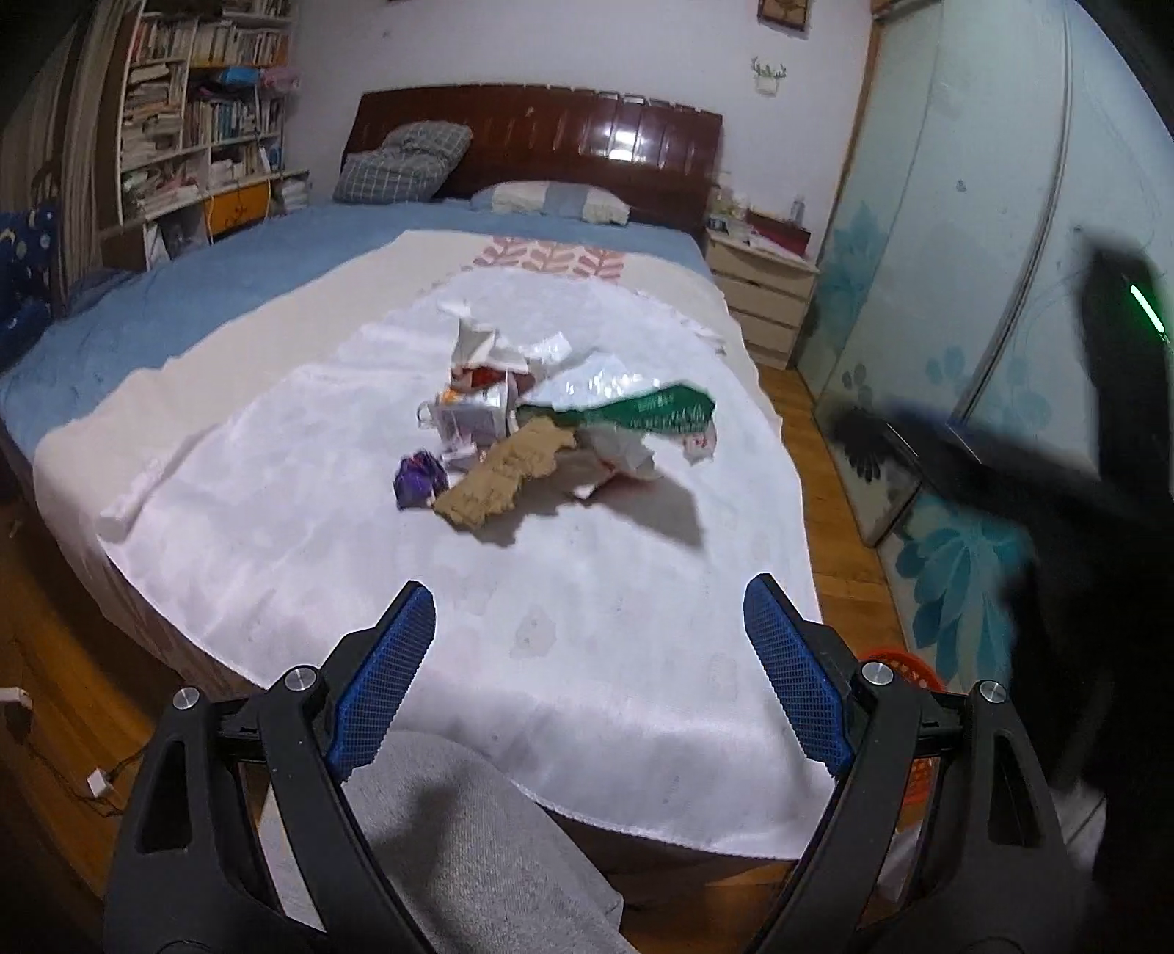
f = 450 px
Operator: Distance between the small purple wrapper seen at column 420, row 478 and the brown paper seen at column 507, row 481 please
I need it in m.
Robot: The actual distance between the small purple wrapper seen at column 420, row 478 and the brown paper seen at column 507, row 481 is close to 0.069 metres.
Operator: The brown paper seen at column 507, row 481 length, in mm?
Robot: Along its longest axis, the brown paper seen at column 507, row 481 measures 99 millimetres.
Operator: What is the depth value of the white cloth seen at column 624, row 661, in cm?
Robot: Measured from the camera, the white cloth seen at column 624, row 661 is 23.1 centimetres away.
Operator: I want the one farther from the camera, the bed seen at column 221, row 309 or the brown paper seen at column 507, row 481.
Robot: Of the pair the bed seen at column 221, row 309 and the brown paper seen at column 507, row 481, the one farther out is the bed.
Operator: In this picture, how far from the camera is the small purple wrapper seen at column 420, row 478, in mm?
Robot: The small purple wrapper seen at column 420, row 478 sits 307 millimetres from the camera.
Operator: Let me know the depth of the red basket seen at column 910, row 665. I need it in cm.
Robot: The red basket seen at column 910, row 665 has a depth from the camera of 56.6 centimetres.
